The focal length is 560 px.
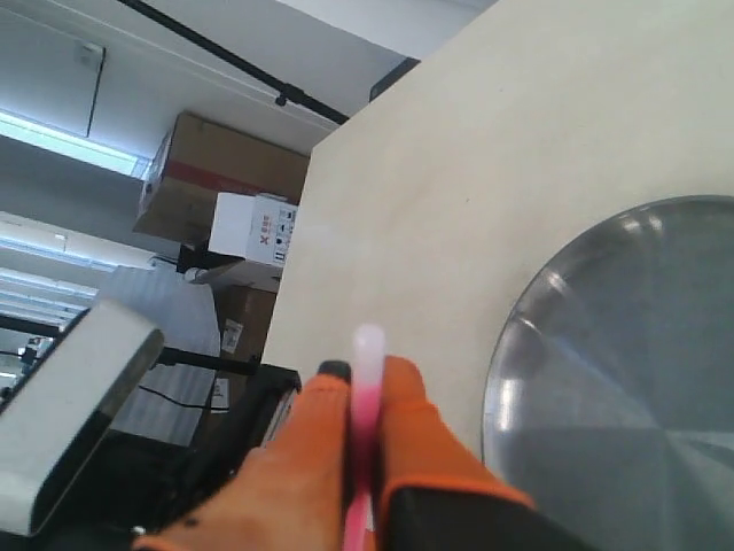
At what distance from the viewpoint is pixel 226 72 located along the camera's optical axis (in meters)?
1.732

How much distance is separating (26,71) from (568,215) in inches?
84.12

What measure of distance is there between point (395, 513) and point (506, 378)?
37.7cm

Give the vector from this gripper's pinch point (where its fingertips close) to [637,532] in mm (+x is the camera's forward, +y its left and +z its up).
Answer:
(195, -151, -123)

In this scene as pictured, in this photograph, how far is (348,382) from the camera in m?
0.103

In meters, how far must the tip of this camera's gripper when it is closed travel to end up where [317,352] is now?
0.686

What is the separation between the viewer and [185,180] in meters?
1.883

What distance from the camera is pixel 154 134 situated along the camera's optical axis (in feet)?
7.182

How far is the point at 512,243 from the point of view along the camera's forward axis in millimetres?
490

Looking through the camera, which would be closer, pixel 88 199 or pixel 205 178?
pixel 205 178

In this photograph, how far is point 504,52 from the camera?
60.4 cm

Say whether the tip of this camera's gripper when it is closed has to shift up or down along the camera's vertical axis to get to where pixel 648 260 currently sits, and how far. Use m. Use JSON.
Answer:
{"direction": "up", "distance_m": 0.027}

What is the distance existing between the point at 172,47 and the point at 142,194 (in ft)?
2.942

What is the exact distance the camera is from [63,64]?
189.8cm

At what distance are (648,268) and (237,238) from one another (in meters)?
1.477

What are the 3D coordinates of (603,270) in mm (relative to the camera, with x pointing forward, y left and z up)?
(383, -161, -13)

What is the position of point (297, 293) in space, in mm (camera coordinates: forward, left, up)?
(936, 113, -69)

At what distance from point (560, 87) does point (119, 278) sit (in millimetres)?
1845

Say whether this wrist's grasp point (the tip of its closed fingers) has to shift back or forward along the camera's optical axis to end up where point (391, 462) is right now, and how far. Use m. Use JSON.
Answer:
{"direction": "back", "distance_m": 0.042}

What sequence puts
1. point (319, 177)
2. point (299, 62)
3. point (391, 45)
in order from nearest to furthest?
1. point (391, 45)
2. point (319, 177)
3. point (299, 62)

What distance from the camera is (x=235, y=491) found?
70mm

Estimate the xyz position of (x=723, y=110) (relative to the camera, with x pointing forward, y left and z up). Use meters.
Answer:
(0.349, -0.219, 0.086)

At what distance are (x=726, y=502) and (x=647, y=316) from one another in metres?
0.109

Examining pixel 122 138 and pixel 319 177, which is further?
pixel 122 138

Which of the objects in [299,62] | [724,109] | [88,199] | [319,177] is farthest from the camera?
[88,199]

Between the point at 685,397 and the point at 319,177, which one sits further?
the point at 319,177

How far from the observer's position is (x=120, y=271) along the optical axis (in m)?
2.034
